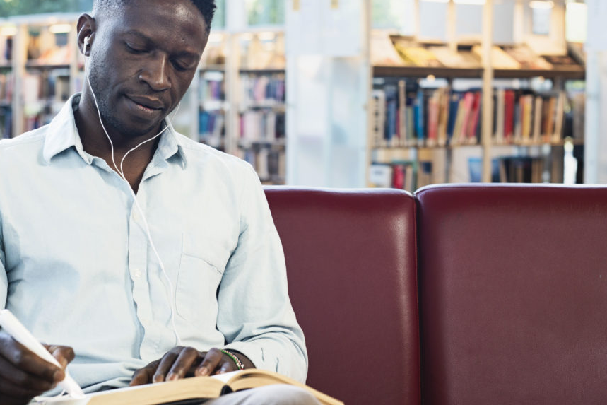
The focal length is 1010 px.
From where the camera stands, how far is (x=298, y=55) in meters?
5.60

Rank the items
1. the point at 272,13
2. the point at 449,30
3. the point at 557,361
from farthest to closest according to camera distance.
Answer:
the point at 272,13 → the point at 449,30 → the point at 557,361

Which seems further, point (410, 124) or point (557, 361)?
point (410, 124)

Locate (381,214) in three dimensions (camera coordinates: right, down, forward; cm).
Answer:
(14, 2, 177)

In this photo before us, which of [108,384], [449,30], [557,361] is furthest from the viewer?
[449,30]

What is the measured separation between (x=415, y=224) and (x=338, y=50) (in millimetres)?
3596

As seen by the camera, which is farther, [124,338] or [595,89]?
[595,89]

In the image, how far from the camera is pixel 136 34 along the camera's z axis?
58.9 inches

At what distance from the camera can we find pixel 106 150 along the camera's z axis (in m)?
1.57

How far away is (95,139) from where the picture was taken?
5.12 ft

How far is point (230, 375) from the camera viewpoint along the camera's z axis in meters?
1.28

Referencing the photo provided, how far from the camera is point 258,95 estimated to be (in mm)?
8203

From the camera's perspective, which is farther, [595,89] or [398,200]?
[595,89]

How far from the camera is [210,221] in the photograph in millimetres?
1560

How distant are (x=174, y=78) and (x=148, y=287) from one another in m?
0.32

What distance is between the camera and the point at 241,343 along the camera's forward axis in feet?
4.91

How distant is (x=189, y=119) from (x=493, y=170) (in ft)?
9.31

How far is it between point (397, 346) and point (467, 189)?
309 millimetres

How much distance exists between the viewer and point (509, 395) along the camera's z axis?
1729 millimetres

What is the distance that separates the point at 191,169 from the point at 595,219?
2.33 ft

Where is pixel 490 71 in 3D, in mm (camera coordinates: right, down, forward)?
(1083, -763, 5825)

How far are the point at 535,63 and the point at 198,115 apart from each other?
138 inches

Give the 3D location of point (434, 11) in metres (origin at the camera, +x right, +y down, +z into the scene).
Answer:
(1.05, -1.53, 8.01)
